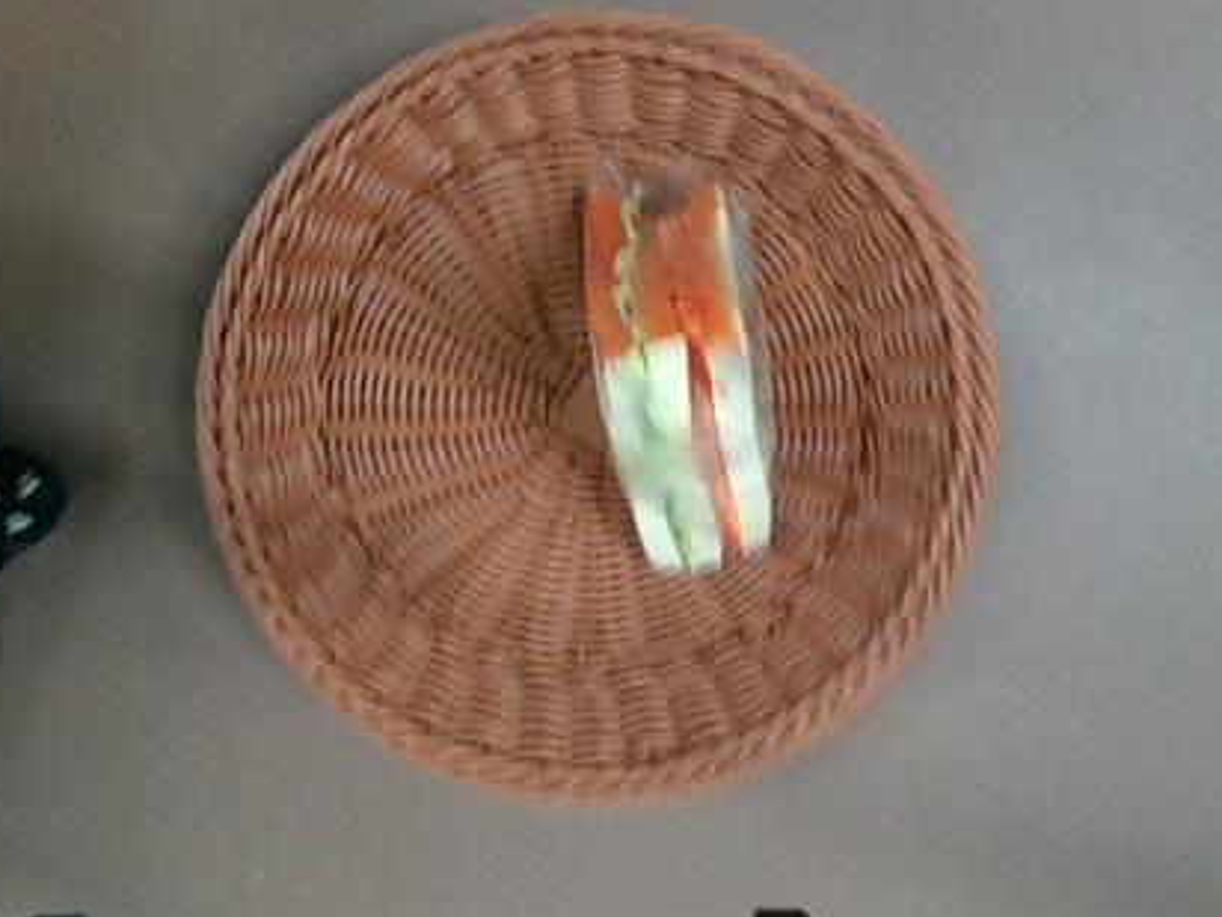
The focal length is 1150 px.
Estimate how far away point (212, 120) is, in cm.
44.3
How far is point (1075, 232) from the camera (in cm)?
46.0
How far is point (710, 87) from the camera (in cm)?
40.4
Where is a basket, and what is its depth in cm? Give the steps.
Position in the image: (366, 482)
Endpoints: (197, 409), (998, 409)
Span in the image = 998 − 197 = 801 px
Actual span ≈ 29.1 cm
Depth = focal length × actual span / span in the image = 1150 × 29.1 / 801 = 41.8 cm
